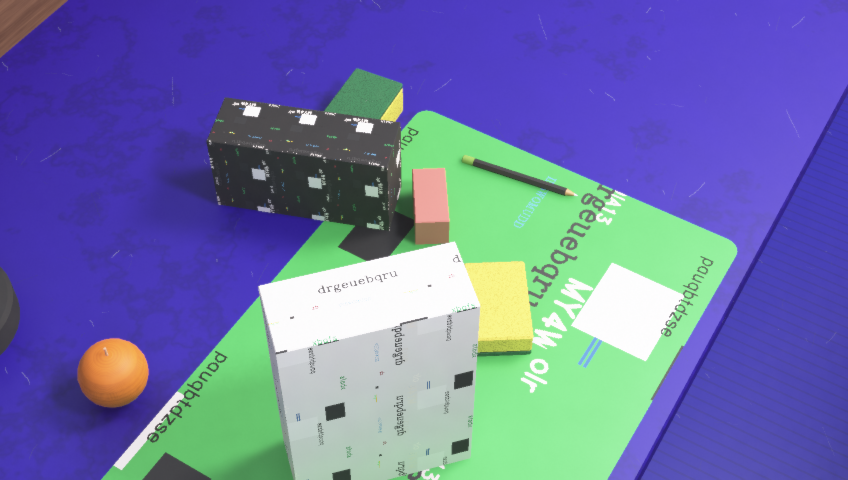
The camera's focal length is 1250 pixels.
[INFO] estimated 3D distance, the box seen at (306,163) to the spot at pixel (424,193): 0.4 feet
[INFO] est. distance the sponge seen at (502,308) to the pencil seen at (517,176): 0.6 feet
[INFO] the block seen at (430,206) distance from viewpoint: 4.0 feet
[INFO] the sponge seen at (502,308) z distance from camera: 3.8 feet
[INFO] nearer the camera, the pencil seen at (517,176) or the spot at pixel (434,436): the spot at pixel (434,436)
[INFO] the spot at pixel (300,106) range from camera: 4.5 feet
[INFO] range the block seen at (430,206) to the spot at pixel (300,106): 0.7 feet
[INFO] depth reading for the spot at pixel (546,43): 4.7 feet
